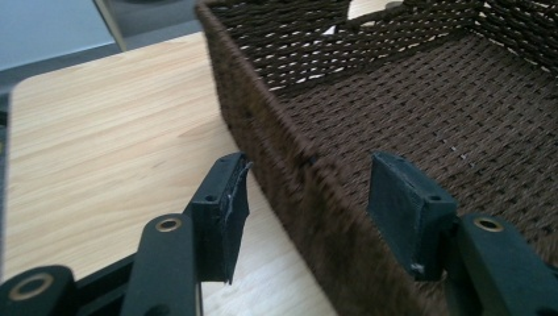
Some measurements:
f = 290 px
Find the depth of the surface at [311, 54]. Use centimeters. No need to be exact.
30 cm
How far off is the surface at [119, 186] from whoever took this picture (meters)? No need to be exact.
0.26 m
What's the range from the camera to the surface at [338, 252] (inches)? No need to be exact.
6 in
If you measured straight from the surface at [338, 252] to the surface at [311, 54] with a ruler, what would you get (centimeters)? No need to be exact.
22 cm
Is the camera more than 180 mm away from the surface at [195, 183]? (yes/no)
yes
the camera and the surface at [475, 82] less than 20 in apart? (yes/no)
yes
